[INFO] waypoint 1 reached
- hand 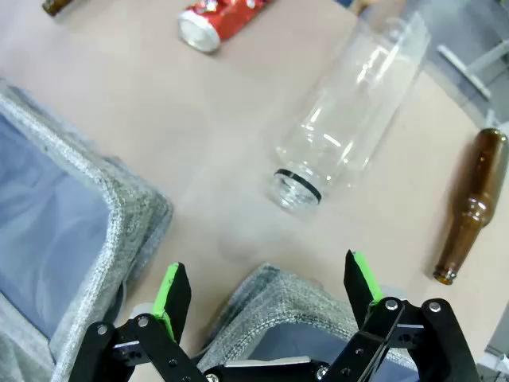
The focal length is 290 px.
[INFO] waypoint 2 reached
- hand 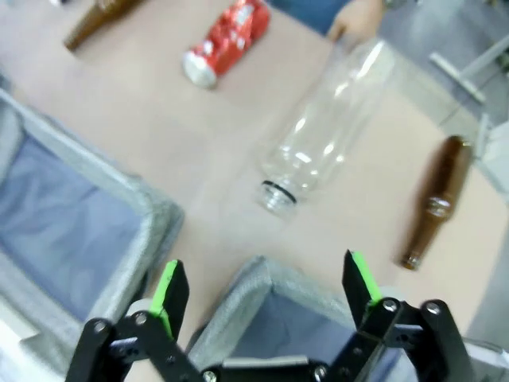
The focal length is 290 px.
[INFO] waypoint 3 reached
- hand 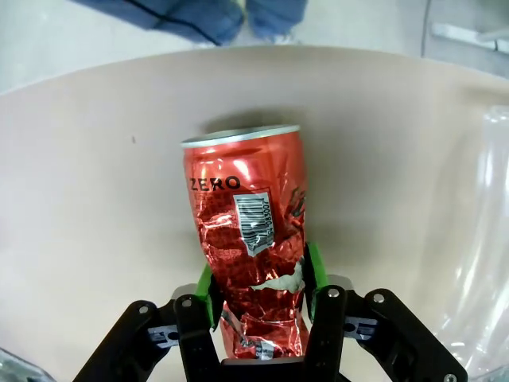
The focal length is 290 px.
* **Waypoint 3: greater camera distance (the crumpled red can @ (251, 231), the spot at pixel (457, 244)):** the spot at pixel (457, 244)
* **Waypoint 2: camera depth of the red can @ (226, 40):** 299 mm
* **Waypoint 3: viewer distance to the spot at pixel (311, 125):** 142 mm
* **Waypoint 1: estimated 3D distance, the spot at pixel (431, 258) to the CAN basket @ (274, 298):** 207 mm
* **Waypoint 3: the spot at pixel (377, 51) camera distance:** 128 mm
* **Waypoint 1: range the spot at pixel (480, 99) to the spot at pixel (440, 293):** 1644 mm
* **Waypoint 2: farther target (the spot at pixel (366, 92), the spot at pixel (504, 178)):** the spot at pixel (504, 178)
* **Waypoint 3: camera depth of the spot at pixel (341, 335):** 81 mm
